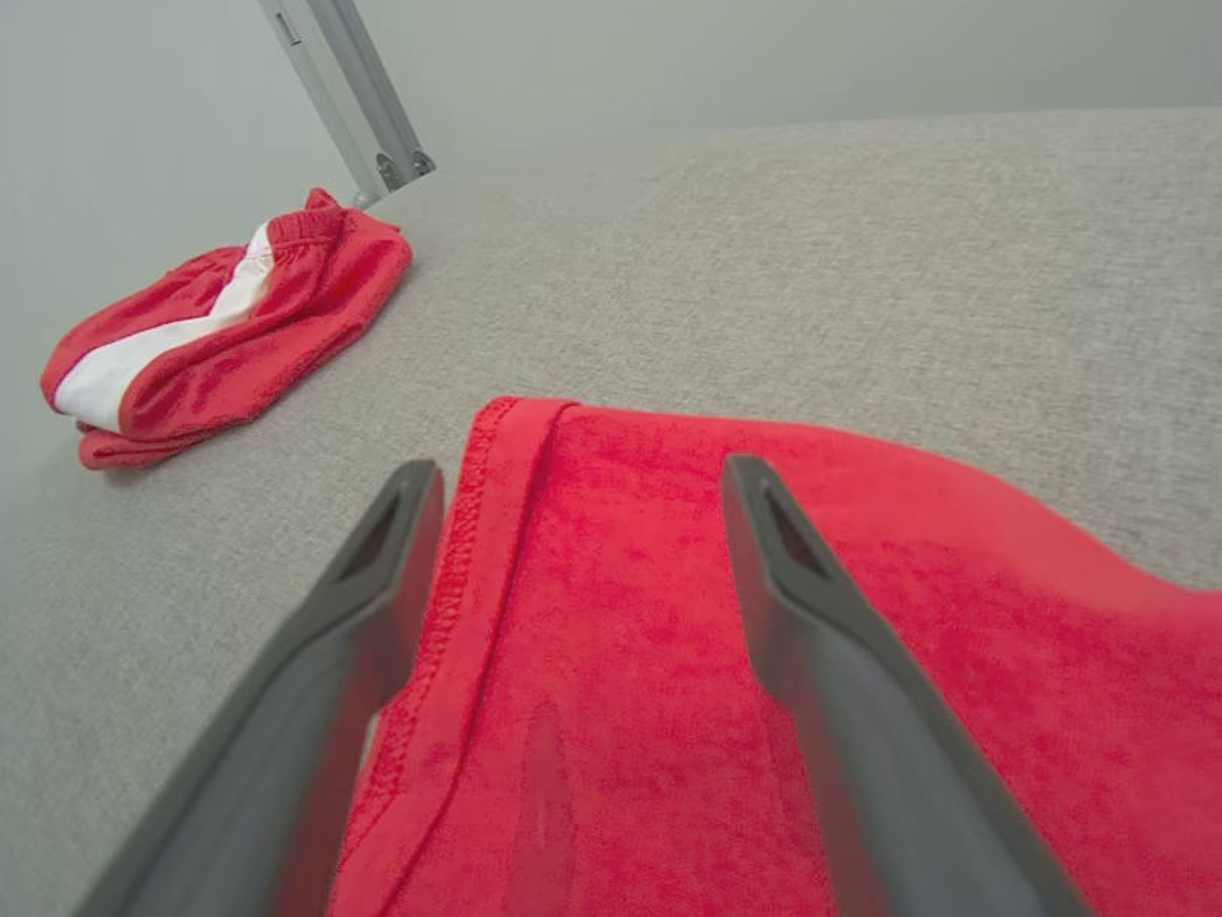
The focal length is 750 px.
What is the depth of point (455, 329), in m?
0.34
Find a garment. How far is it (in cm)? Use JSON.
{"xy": [166, 371], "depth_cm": 33.9}
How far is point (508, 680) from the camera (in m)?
0.16
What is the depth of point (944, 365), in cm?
21.7
